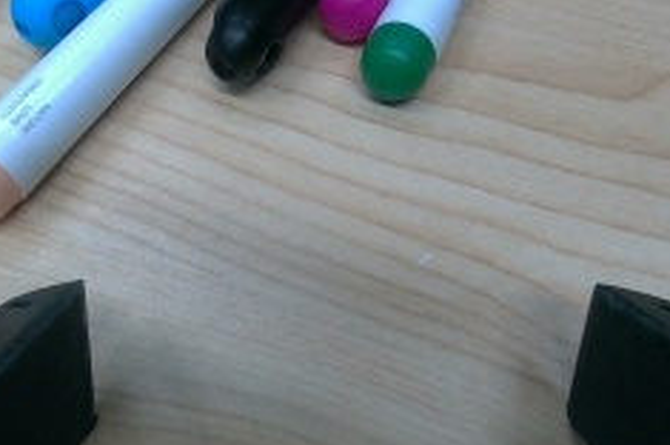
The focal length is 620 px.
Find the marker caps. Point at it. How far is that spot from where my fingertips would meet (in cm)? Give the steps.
Where the fingertips would meet: at (318, 329), depth ≈ 11.2 cm
Marker caps: at (400, 58), depth ≈ 12.4 cm
Forward = object depth - fingertip depth = 12.4 - 11.2 = 1.2 cm
Right of the fingertips ≈ 1.7 cm
Down from the fingertips ≈ -5.4 cm
Distance = √(forward² + right² + down²) = √(1.2² + 1.7² + (-5.4)²) = 5.8 cm
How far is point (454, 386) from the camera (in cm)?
10.5
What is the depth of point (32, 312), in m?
0.079
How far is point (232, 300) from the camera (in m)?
0.113
